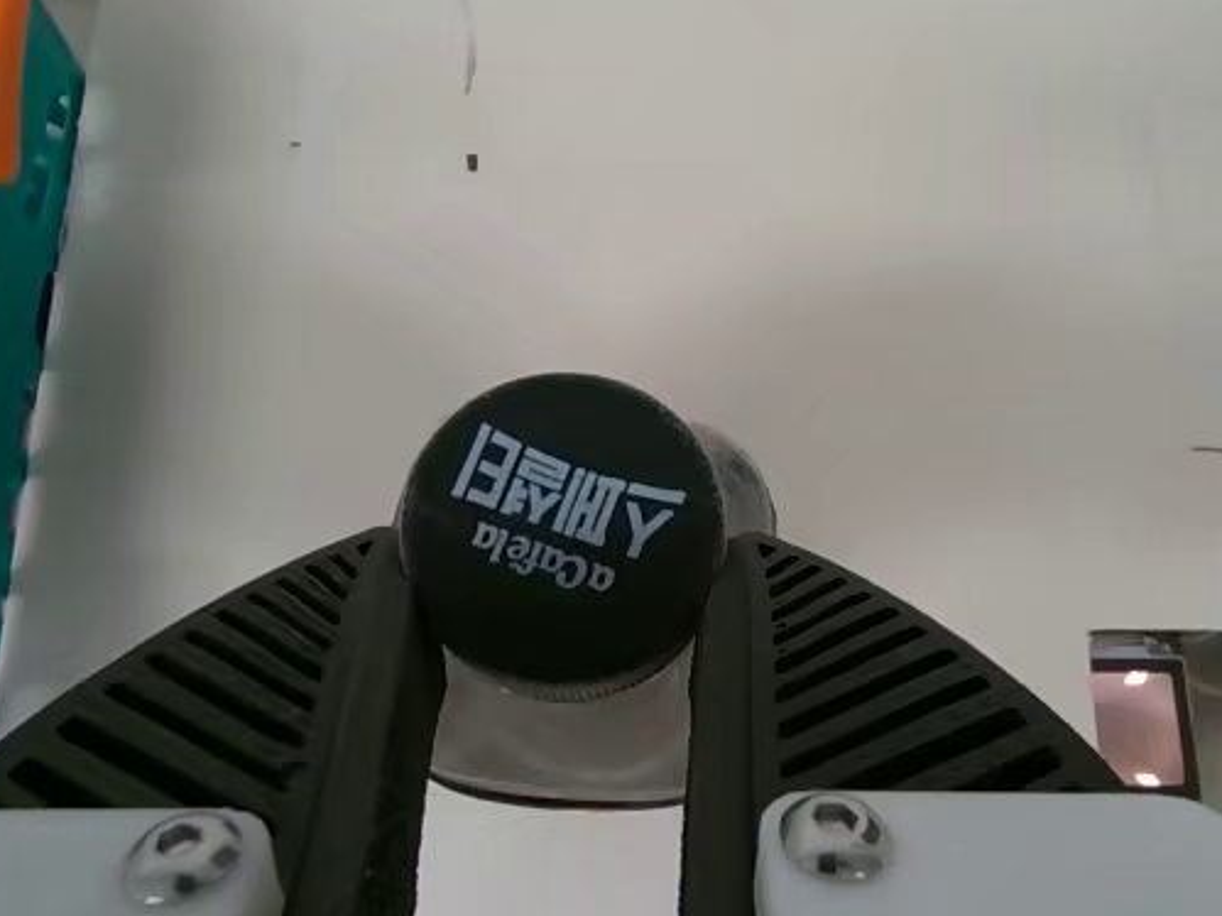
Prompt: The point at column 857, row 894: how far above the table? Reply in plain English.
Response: Measured up from the table, the point at column 857, row 894 is at 21.1 centimeters.

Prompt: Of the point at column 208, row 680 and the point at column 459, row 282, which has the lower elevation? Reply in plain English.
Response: The one that's lower is the point at column 459, row 282.

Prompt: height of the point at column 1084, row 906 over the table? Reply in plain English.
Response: The point at column 1084, row 906 is 21.3 centimeters above the table.

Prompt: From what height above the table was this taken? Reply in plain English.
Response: The lens's height over the table is 28.0 centimeters.

